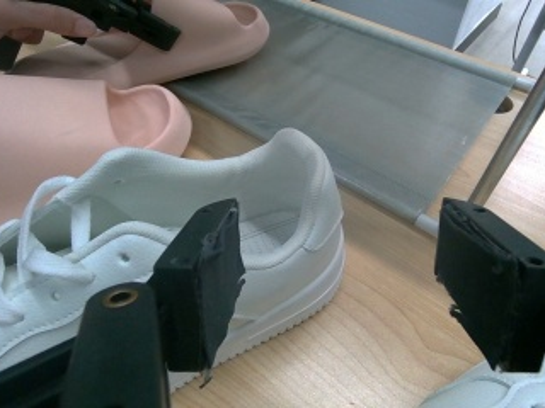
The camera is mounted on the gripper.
Which is more close to camera, pixel (286, 89) or pixel (280, 283)? Use a full sentence.
Answer:
Out of pixel (286, 89) and pixel (280, 283), closest to the camera is pixel (280, 283).
Which is more close to camera, pixel (266, 296) or pixel (453, 150)? Use a full sentence.
Answer:
Out of pixel (266, 296) and pixel (453, 150), closest to the camera is pixel (266, 296).
Which is more close to camera, the chrome post located at (535, 94) or pixel (302, 378)? Use a full sentence.
Answer:
Out of the chrome post located at (535, 94) and pixel (302, 378), closest to the camera is the chrome post located at (535, 94).
